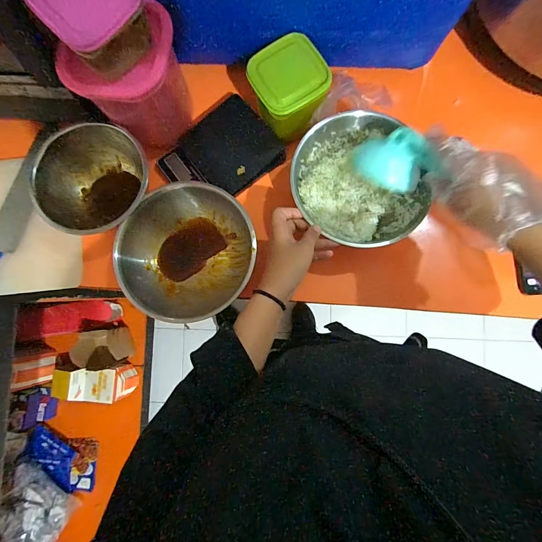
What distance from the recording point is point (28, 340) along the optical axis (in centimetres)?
105.7

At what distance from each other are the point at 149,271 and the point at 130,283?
0.03 meters

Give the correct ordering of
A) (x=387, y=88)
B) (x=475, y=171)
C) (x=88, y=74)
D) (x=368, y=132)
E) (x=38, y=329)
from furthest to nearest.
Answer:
1. (x=38, y=329)
2. (x=387, y=88)
3. (x=368, y=132)
4. (x=88, y=74)
5. (x=475, y=171)

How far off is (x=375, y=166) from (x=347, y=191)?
0.229ft

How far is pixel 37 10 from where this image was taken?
326 mm

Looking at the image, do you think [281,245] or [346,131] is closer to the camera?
[281,245]

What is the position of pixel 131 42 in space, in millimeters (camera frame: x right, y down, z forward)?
(-160, -263, 367)

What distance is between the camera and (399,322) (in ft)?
4.31

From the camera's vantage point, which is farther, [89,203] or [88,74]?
[89,203]

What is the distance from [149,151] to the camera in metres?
0.51

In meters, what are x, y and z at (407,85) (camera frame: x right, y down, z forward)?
(0.230, -0.313, 0.538)

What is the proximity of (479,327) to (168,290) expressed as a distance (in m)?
1.24

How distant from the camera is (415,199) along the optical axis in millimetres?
463

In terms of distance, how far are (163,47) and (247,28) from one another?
0.407ft

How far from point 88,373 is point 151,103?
39.06 inches

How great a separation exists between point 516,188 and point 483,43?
0.38 m

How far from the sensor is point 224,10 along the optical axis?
420 millimetres

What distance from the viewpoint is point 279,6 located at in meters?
0.41

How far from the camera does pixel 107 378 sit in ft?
3.60

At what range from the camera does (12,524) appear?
947 millimetres

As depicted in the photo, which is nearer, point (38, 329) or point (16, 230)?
point (16, 230)

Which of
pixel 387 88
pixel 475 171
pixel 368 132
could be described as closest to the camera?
pixel 475 171

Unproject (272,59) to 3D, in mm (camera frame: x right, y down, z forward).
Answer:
(2, -291, 439)
